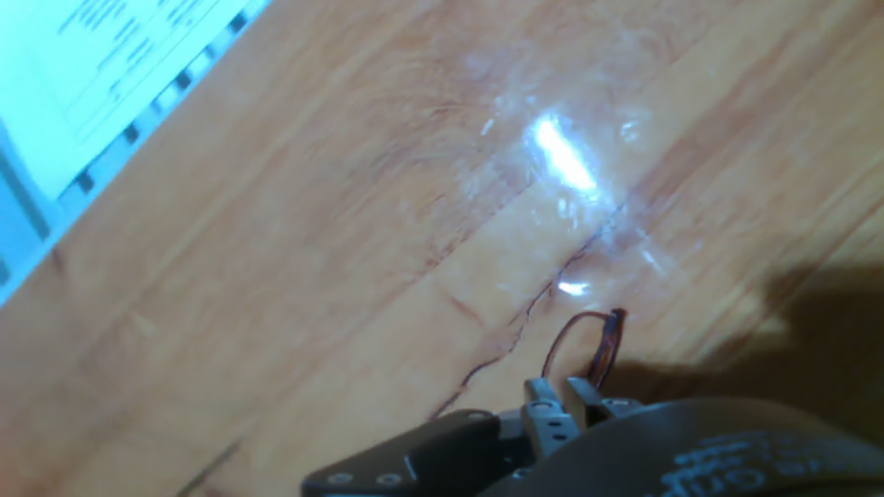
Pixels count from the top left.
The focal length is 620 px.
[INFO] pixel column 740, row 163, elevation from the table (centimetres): 0
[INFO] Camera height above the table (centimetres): 30
